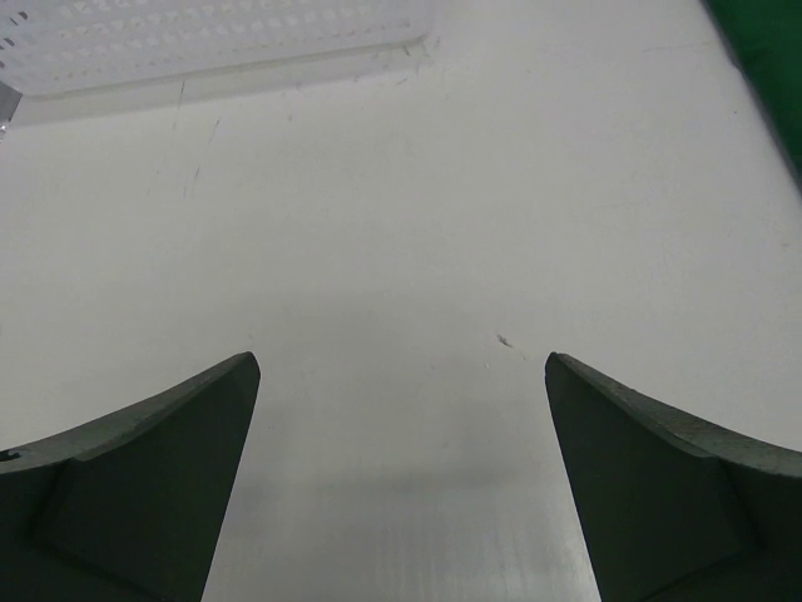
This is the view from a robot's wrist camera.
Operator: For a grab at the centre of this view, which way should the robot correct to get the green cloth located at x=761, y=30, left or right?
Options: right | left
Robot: right
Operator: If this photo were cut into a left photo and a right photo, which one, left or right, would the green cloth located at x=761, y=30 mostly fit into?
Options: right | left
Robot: right
